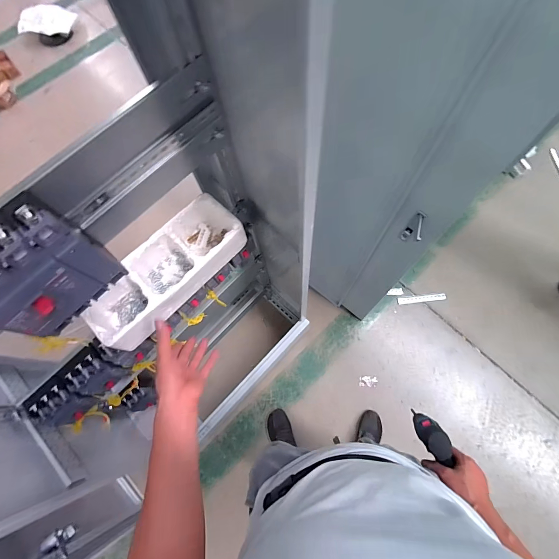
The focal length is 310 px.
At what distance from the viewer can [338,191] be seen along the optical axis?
99.2cm

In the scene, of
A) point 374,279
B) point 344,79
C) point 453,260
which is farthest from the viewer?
point 453,260

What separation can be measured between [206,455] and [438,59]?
60.73 inches

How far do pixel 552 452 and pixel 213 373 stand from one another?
1495 mm

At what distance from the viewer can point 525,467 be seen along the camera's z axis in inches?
51.24

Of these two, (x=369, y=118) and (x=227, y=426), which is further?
(x=227, y=426)

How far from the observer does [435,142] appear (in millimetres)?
712

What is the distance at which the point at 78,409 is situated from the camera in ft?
2.169

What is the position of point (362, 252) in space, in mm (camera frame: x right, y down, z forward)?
(310, -100, 1160)

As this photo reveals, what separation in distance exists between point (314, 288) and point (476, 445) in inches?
37.23

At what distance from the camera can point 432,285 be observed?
1.657 meters

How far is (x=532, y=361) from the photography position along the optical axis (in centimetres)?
145.9

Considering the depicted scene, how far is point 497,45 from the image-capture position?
0.537 metres

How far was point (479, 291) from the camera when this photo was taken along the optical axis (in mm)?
1600

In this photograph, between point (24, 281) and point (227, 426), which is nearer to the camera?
point (24, 281)

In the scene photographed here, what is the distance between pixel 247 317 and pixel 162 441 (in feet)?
3.568

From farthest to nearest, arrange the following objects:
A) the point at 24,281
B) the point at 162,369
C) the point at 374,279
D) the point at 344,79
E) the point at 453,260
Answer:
1. the point at 453,260
2. the point at 374,279
3. the point at 344,79
4. the point at 162,369
5. the point at 24,281

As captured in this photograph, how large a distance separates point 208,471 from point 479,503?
1.130 metres

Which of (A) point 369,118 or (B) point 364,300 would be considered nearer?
(A) point 369,118

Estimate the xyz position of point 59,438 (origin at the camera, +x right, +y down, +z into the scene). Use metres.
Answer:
(-0.492, 0.355, 0.701)

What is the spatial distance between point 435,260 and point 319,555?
5.423ft

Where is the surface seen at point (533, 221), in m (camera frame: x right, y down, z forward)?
(1.322, -0.304, 1.612)

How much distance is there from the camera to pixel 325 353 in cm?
148.9
